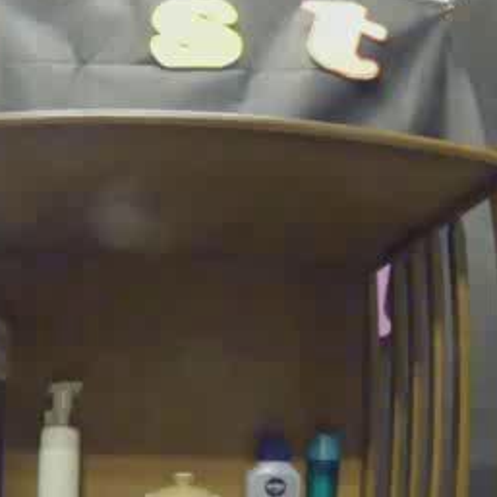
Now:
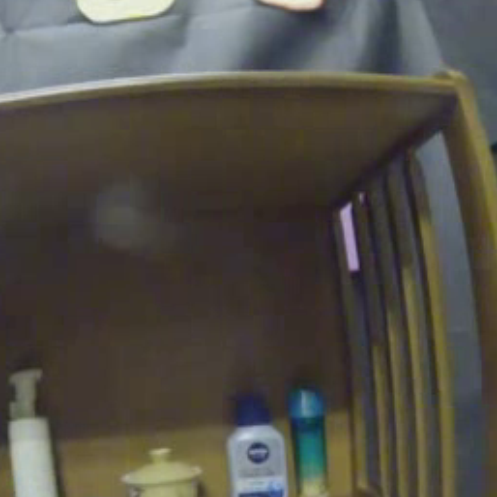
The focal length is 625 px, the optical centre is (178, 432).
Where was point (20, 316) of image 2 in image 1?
[59, 333]
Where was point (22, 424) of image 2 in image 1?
[55, 432]
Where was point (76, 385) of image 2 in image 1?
[105, 407]
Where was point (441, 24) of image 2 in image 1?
[488, 107]
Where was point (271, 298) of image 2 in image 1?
[303, 345]
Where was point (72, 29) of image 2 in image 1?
[141, 70]
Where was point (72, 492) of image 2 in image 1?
out of view
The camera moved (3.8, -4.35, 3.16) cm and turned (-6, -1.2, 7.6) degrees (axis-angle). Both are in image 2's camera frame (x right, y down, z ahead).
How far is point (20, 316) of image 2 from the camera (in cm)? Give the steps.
Same point in image 1: (59, 333)
Lens distortion: too large to triangulate
Depth ≈ 67.7 cm
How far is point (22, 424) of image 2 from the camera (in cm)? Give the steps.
Same point in image 1: (55, 432)
Lens distortion: small
Corrected for the turn = (55, 432) rotated by (6, 1.2, -7.6) degrees = (65, 382)
Shift in x = 65 − 22 = 43 px
Pixels from centre = 65 − 178 = -113 px
Depth = (focal length × move right − pixels from centre × move ahead) / shift = (625 × 3.8 − (-113) × 3.16) / 43 = (2375 − (-357.08)) / 43 = 2732.08 / 43 = 63.5 cm
